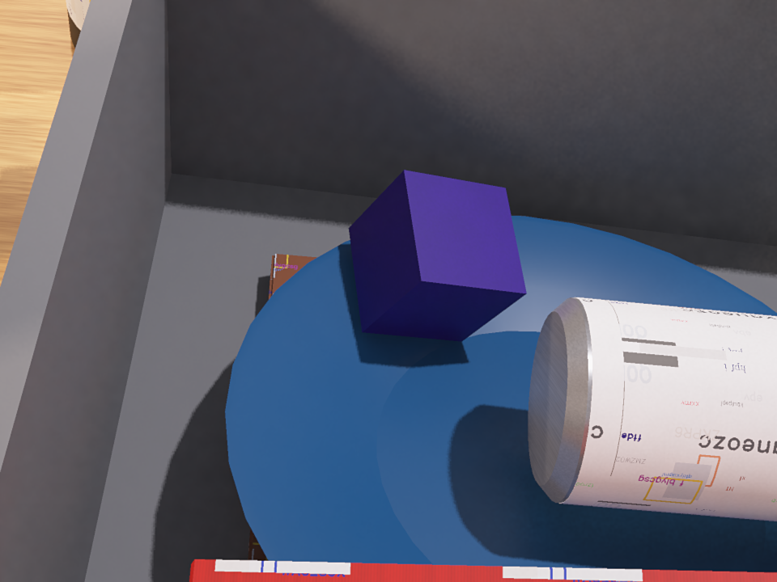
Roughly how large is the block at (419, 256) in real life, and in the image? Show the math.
Real size ≈ 5.0 cm
Edge pixels: (354, 265), (516, 245)
Size in the image = sqrt((516 - 354)^2 + (265 - 245)^2) = 163 px
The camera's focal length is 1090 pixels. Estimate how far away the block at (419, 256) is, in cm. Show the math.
Distance = focal length * real size / size in the image = 1090 * 5.0 / 163 = 33.4 cm
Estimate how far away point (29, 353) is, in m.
0.208
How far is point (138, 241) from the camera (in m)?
0.332
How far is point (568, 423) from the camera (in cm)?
26.0
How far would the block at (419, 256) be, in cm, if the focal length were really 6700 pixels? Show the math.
Distance = focal length * real size / size in the image = 6700 * 5.0 / 163 = 205.5 cm
